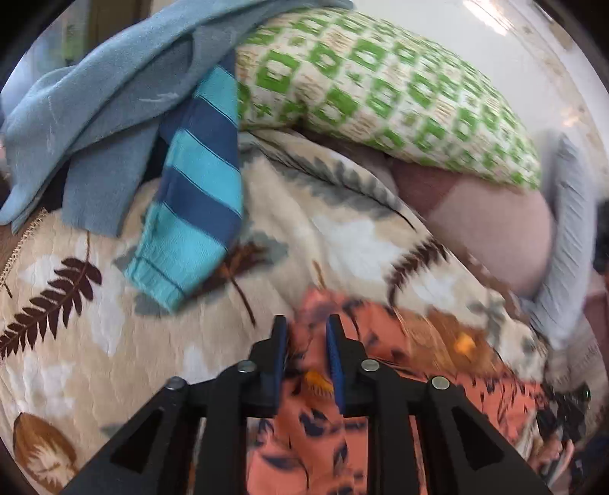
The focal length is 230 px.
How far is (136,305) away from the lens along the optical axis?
15.6 centimetres

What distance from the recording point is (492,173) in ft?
0.834

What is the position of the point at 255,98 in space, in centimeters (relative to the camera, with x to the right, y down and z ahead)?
(-4.9, -16.7, 19.2)

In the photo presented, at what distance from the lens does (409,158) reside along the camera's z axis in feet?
0.894

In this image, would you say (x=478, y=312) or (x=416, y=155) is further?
(x=478, y=312)

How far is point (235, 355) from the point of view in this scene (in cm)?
16.9

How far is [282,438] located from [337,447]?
4.4 centimetres

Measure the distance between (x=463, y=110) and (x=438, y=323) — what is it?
279mm

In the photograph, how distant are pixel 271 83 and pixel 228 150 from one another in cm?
8.2

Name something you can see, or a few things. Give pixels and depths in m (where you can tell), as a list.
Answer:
- green-patterned pillow (381, 84): 0.194 m
- pink pillow (495, 229): 0.364 m
- grey pillow (571, 248)
- leaf-patterned blanket (95, 343)
- light blue cloth (95, 95)

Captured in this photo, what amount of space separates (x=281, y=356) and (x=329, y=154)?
0.239 metres

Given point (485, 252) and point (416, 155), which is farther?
point (485, 252)

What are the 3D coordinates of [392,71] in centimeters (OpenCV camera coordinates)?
(10.2, -21.9, 18.8)

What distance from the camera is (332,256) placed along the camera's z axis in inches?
9.17

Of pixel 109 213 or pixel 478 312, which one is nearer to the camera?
pixel 109 213

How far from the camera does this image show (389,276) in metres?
0.268

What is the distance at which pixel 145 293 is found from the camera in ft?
0.531

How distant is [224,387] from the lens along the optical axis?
0.063m
